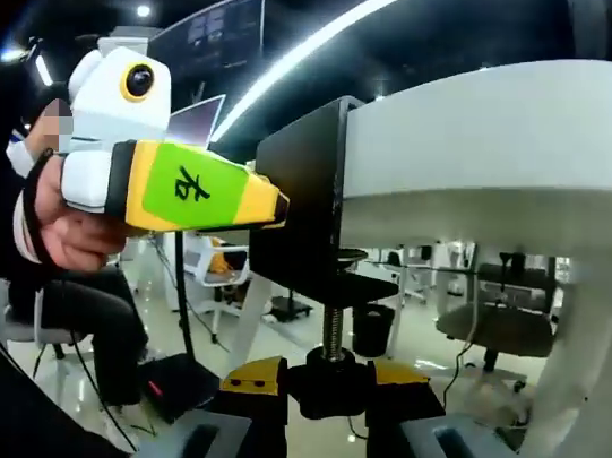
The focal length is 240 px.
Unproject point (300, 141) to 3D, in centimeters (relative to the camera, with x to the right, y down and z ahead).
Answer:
(-0.2, -2.7, 7.0)

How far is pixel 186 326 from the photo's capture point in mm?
812

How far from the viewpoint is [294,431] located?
625 mm

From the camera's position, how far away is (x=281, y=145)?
8.1 cm

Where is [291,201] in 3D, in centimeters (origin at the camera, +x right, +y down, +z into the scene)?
(-0.4, -0.8, 7.2)

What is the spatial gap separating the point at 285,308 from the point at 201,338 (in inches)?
30.39

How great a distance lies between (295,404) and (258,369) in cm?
96.5

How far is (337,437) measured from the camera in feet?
1.955

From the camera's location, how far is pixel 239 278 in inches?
56.09

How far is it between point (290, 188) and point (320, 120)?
2.3cm

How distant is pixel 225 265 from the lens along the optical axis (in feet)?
4.809

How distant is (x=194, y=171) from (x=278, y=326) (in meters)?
1.778

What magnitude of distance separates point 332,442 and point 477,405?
0.652 meters

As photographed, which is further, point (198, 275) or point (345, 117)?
point (198, 275)

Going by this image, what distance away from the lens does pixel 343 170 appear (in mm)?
57

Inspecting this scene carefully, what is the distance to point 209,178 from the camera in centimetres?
6.0

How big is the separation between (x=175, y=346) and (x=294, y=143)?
1499 mm

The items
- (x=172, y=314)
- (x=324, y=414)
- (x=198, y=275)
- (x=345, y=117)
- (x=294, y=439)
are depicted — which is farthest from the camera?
(x=172, y=314)

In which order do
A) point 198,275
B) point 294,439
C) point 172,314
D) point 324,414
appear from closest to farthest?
1. point 324,414
2. point 294,439
3. point 198,275
4. point 172,314

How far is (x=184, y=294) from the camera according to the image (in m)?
0.825

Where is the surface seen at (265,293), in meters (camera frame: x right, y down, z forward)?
(-0.116, 0.179, 0.649)

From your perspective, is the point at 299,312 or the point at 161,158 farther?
the point at 299,312

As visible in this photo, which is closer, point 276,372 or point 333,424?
point 276,372
